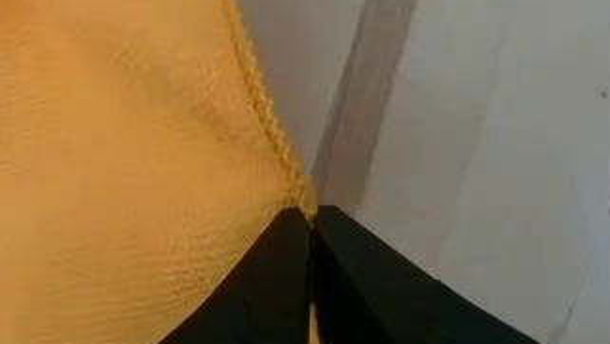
* **camera depth of the spot at (500, 341) (cm):** 6.4
* **the spot at (303, 255) depth estimate (cm):** 8.6
* **direct distance the spot at (303, 255)–the spot at (409, 35) (cm):** 11.7
* **viewer distance to the spot at (540, 109) (cm):** 19.3
* **measured depth of the spot at (576, 114) (cm):** 19.5
